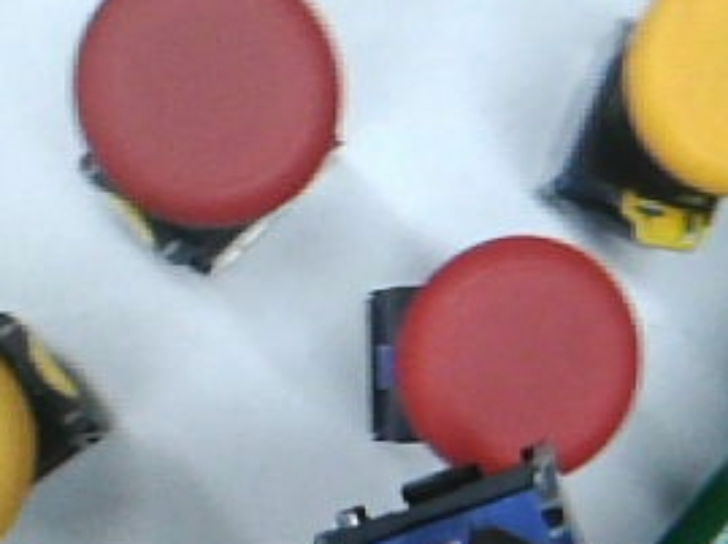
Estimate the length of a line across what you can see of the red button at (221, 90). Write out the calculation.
Physical size ≈ 3.7 cm
Opposite edges: (77, 90), (339, 90)
Size in pixels = 339 − 77 = 262 px
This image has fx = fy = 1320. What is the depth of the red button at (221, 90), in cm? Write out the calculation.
Depth = focal length × physical size ÷ size in pixels = 1320 × 3.7 ÷ 262 = 18.6 cm
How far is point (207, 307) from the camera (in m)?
0.266
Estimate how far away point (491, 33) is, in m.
0.272
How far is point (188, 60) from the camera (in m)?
0.190
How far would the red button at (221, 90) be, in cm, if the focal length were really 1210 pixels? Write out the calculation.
Depth = focal length × physical size ÷ size in pixels = 1210 × 3.7 ÷ 262 = 17.1 cm
